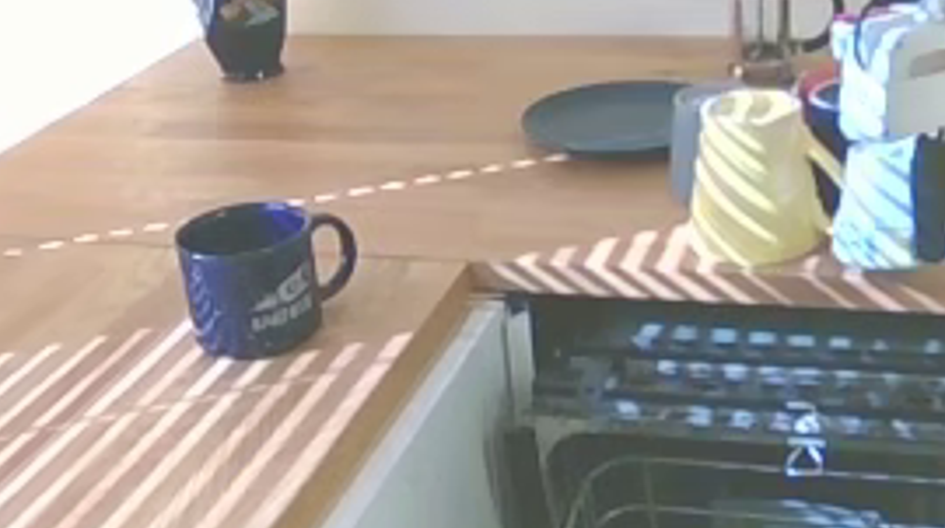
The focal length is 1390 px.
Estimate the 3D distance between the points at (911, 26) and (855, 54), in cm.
4.4
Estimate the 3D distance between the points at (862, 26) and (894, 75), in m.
0.04
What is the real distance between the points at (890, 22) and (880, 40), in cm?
2.1
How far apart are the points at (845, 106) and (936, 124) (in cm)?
8.2
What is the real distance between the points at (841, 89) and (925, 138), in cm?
8.6
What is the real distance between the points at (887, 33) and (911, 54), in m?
0.03
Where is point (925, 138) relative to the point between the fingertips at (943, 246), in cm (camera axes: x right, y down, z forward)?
-2.4, -7.5, -4.3
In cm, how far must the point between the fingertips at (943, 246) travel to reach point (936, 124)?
9.9
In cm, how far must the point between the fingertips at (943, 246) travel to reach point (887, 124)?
14.2
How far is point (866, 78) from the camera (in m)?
0.89
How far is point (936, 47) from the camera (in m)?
0.92
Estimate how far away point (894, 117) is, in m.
0.90
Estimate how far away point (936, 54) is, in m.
0.92
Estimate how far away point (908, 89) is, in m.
0.91
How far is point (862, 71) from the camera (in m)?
0.89
